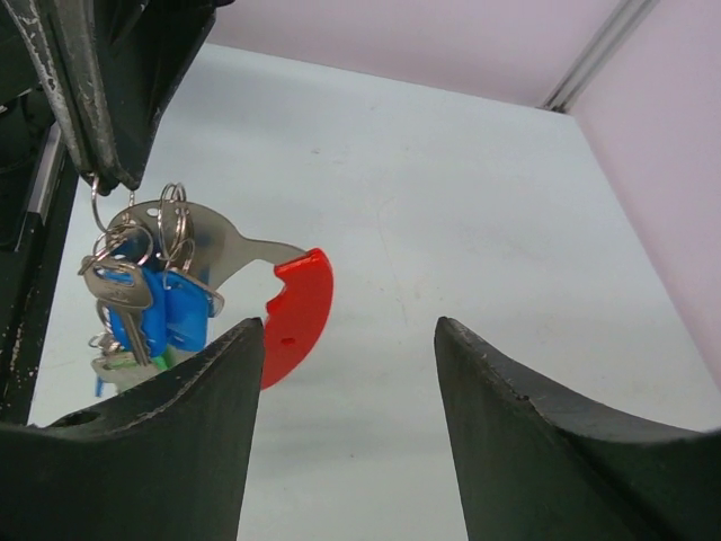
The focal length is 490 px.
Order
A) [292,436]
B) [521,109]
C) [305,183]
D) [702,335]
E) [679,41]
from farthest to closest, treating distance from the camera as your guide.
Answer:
[521,109] > [679,41] > [702,335] > [305,183] > [292,436]

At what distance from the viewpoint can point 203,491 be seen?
0.284 feet

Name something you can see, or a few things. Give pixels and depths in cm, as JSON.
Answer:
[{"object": "keys", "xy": [128, 293], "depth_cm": 16.5}]

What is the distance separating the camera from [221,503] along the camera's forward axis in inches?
3.86

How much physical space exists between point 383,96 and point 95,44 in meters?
0.58

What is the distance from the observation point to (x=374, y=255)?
509 millimetres

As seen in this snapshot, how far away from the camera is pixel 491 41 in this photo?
74.4 centimetres

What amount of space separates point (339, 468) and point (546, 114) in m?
0.65

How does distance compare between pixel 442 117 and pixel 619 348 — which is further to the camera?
pixel 442 117

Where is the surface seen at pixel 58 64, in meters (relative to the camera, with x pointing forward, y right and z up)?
(0.125, -0.079, 0.054)

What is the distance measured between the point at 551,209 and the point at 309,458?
0.46 metres

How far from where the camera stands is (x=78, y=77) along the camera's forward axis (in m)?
0.12

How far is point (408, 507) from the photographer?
380 mm

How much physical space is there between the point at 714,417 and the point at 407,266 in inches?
15.10

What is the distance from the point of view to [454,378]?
0.12m

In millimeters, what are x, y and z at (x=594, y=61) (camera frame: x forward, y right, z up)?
(771, 370, 331)

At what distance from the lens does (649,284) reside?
632mm
